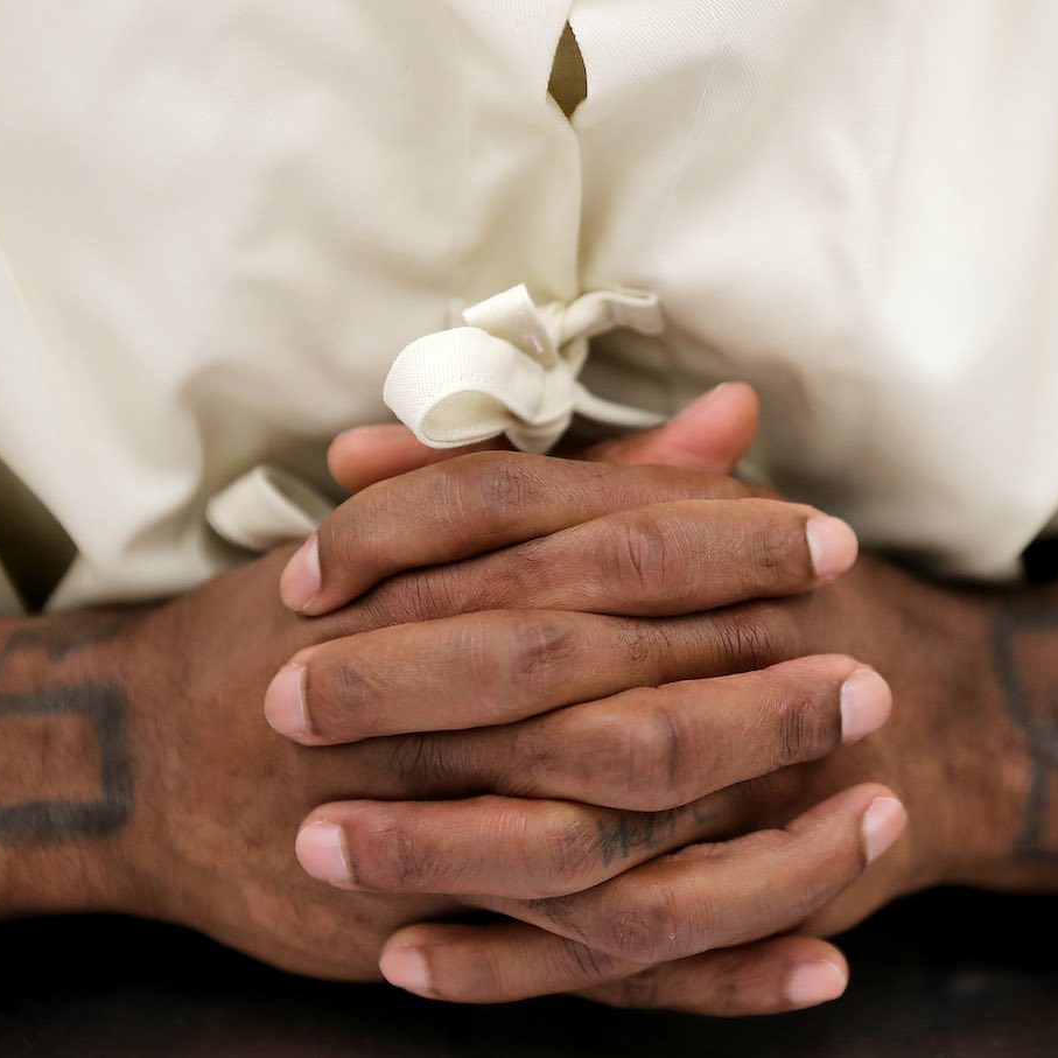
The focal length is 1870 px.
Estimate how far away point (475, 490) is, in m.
0.387
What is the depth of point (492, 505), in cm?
38.7
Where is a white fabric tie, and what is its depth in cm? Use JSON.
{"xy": [467, 398], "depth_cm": 38.7}
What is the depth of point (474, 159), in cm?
40.0
